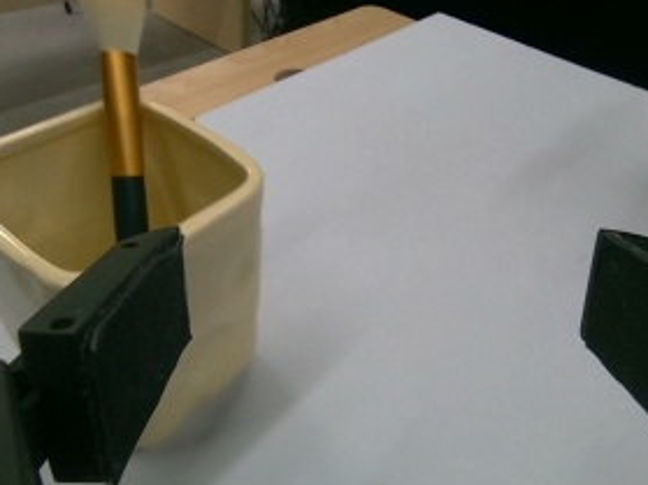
Query: i need the depth for the spot at pixel <440, 319>
[mm]
Result: 284 mm
Query: Work out how far the spot at pixel <75, 335> is from the camera's viewpoint. [mm]
Result: 63 mm
Query: Give me the range from the camera to the spot at pixel <440, 179>. [mm]
Result: 381 mm
Query: camera to the spot at pixel <614, 84> distance pls
[mm]
Result: 533 mm
Query: Tell me how far it is between the spot at pixel <614, 84> and the spot at pixel <440, 319>. [mm]
Result: 410 mm
Query: depth of the spot at pixel <509, 270> relative to the spot at pixel <33, 168>, how much more
[mm]
Result: 130 mm
Query: What depth would a depth sensor at the camera report for the spot at pixel <82, 133> (mm)?
Result: 198 mm
Query: What's the distance between the spot at pixel <509, 270> and the spot at pixel <33, 168> (mm)?
Result: 265 mm
